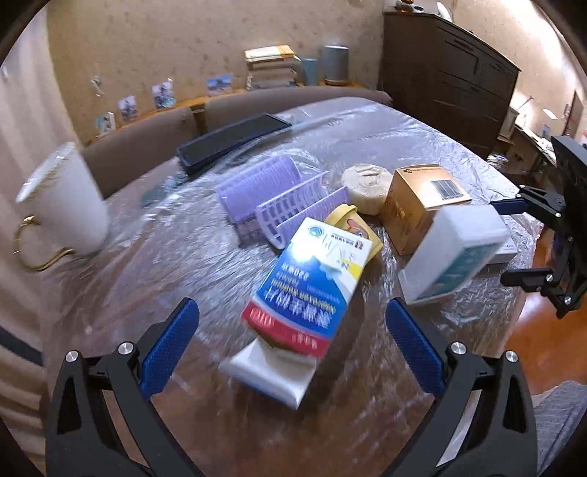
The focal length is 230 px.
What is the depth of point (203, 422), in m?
0.10
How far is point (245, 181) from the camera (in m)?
0.18
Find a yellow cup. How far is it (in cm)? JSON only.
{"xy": [345, 217], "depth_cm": 15.5}
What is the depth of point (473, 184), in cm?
22.8
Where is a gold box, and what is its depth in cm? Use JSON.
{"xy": [420, 189], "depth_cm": 13.6}
